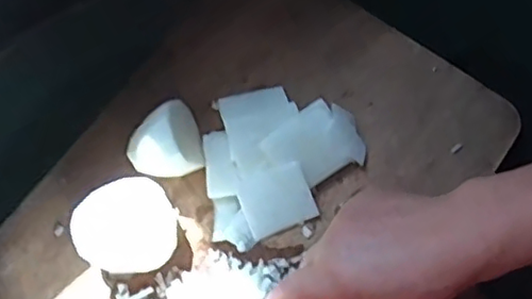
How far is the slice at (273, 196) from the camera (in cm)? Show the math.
Endpoints: (242, 211), (308, 184)
True size ≈ 5.3 cm
Apparent size = √((308 − 242)² + (211 − 184)²) = 71 px
Focal length ≈ 640 px
Distance = focal length × true size / apparent size = 640 × 5.3 / 71 = 47.8 cm
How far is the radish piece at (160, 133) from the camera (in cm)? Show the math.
Endpoints: (125, 152), (203, 152)
True size ≈ 5.7 cm
Apparent size = 203 − 125 = 78 px
Distance = focal length × true size / apparent size = 640 × 5.7 / 78 = 46.8 cm
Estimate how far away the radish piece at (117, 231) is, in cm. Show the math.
Endpoints: (69, 225), (178, 225)
True size ≈ 7.9 cm
Apparent size = 178 − 69 = 109 px
Distance = focal length × true size / apparent size = 640 × 7.9 / 109 = 46.4 cm
